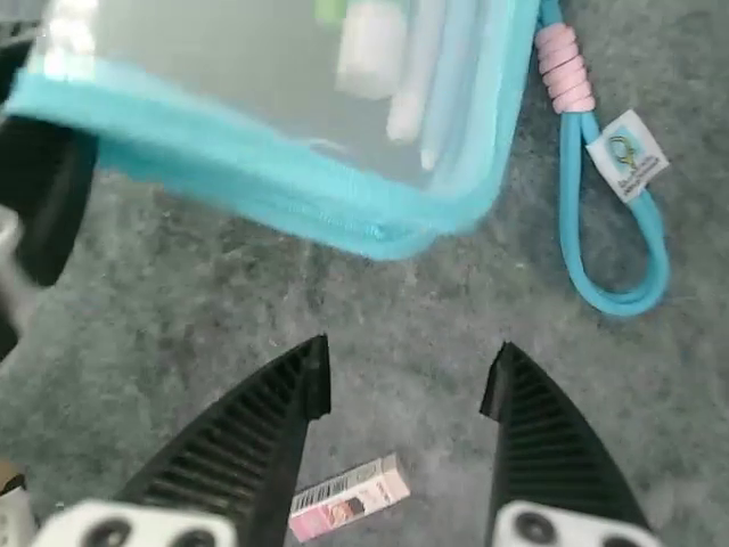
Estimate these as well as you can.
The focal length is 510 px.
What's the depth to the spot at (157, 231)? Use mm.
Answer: 226 millimetres
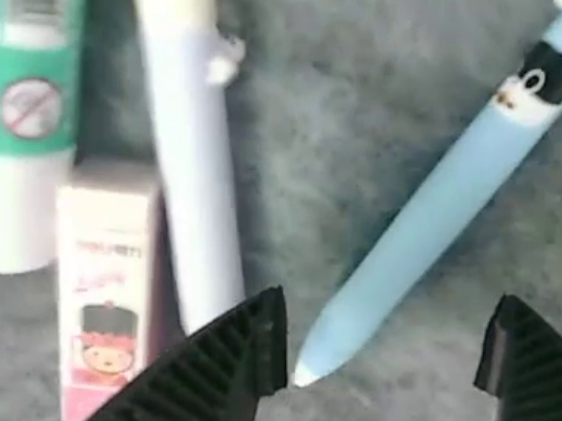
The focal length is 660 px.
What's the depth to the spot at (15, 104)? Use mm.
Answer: 109 millimetres
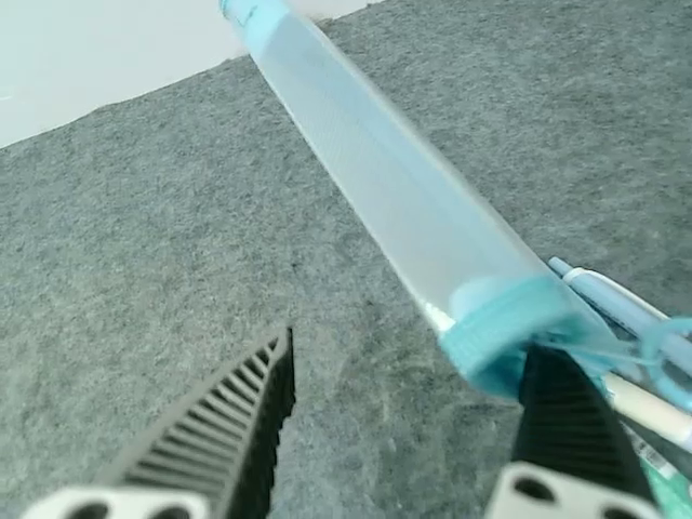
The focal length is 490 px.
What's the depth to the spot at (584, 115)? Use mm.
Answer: 245 millimetres
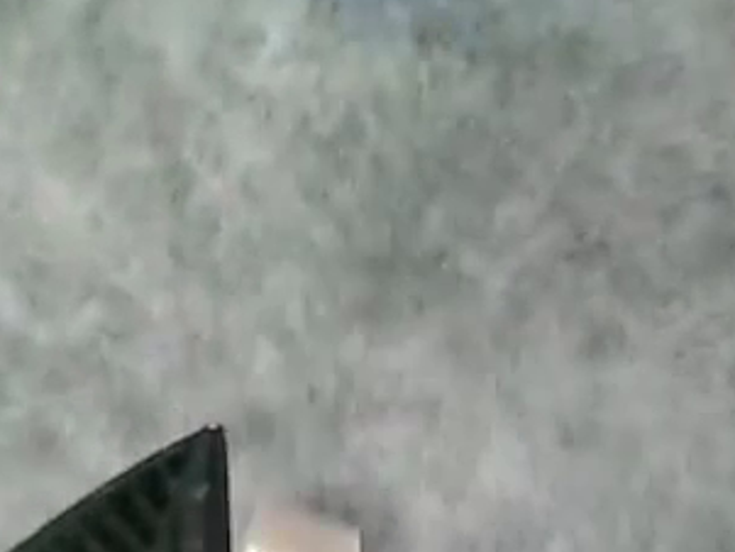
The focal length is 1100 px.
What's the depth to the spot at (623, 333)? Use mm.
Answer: 146 millimetres
